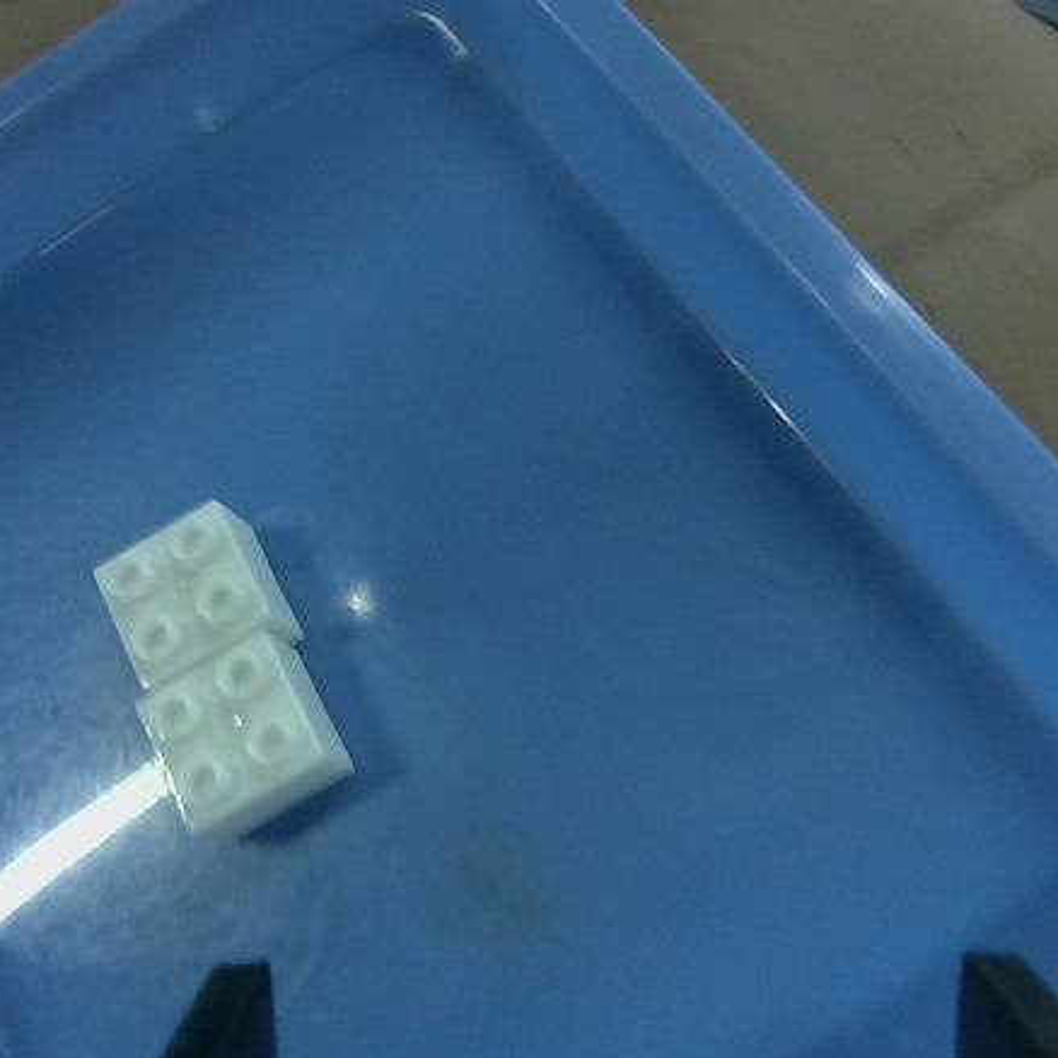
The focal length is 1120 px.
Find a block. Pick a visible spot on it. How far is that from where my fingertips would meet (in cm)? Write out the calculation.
Where the fingertips would meet: pixel (611, 991), depth ≈ 16.0 cm
Block: pixel (192, 590), depth ≈ 24.1 cm
Forward = object depth − fingertip depth = 24.1 − 16.0 = 8.1 cm
Right of the fingertips ≈ -8.5 cm
Down from the fingertips ≈ -5.6 cm
Total distance = √(forward² + right² + down²) = √(8.1² + (-8.5)² + (-5.6)²) = 13.0 cm
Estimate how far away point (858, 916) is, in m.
0.216
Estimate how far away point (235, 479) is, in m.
0.270
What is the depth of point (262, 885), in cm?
23.9
